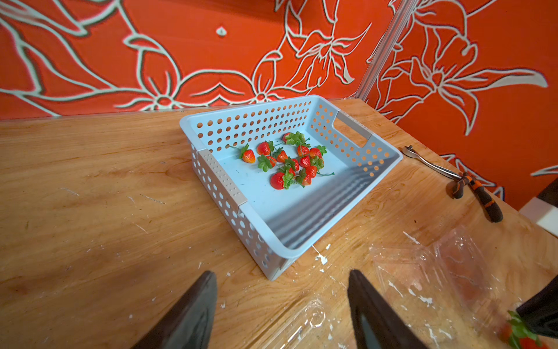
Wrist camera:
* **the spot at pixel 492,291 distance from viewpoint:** 29.1 centimeters
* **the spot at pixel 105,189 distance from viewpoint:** 24.3 centimeters
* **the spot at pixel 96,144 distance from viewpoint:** 28.6 centimeters
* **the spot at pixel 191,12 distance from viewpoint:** 34.2 centimeters
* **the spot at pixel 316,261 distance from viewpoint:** 25.2 centimeters
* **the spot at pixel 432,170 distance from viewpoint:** 50.0 centimeters
